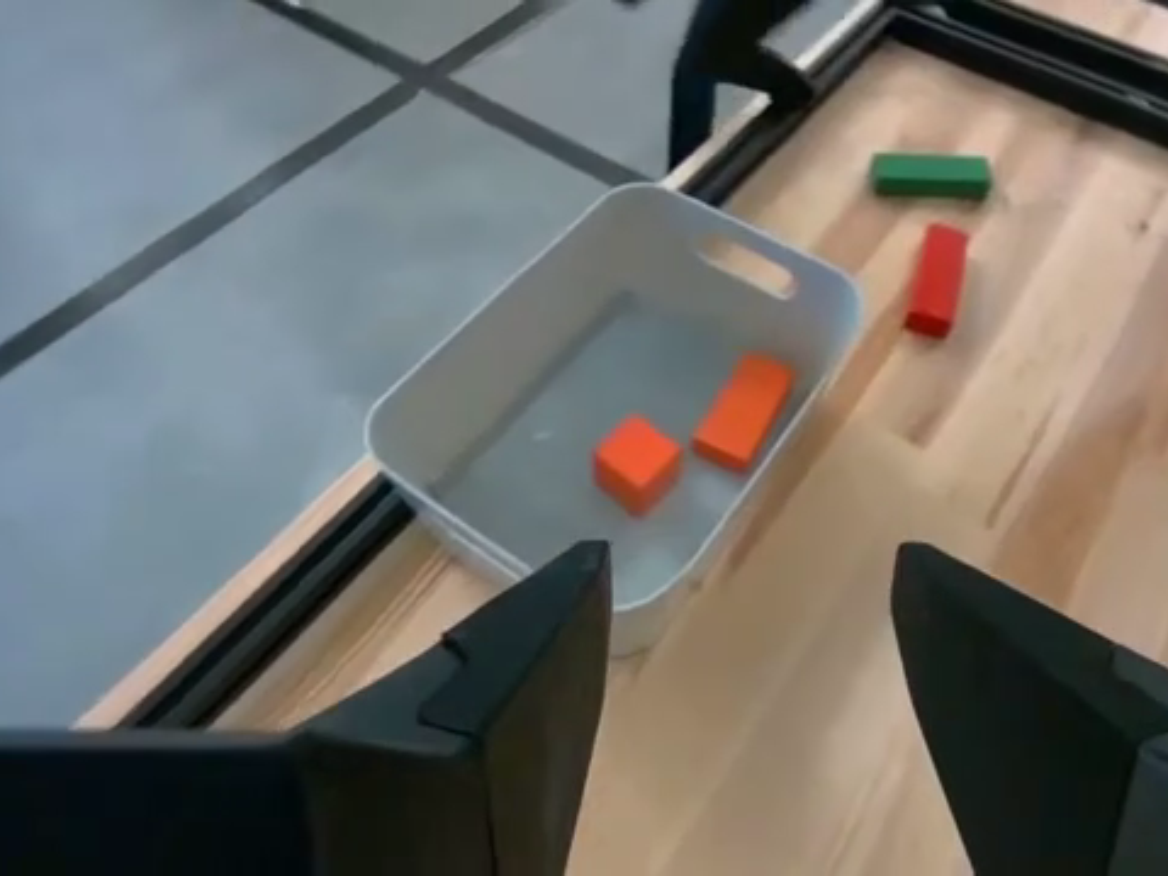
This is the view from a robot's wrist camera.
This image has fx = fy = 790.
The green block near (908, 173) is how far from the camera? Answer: about 50.3 centimetres
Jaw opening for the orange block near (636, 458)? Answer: about 3.7 centimetres
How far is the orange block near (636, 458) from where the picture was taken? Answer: about 36.2 centimetres
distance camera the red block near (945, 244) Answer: about 46.9 centimetres
